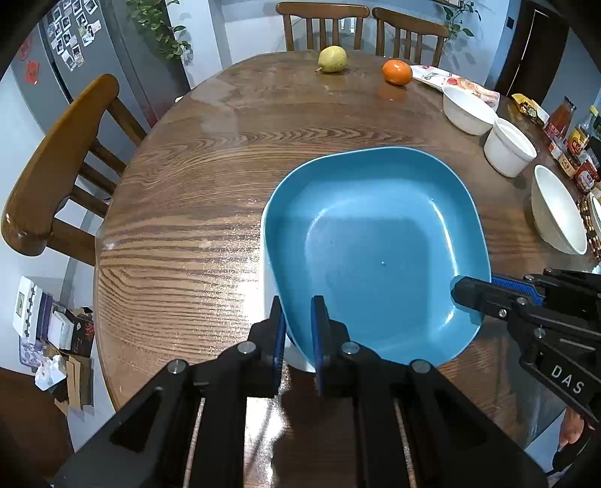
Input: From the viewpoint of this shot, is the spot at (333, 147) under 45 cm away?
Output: Yes.
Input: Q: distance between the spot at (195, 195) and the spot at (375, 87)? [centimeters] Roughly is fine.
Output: 36 cm.
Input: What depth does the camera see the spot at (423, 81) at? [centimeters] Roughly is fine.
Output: 34 cm.
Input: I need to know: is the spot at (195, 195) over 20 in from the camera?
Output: No.
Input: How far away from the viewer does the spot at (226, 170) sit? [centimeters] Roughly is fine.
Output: 24 cm.
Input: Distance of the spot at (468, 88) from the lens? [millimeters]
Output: 286 mm.
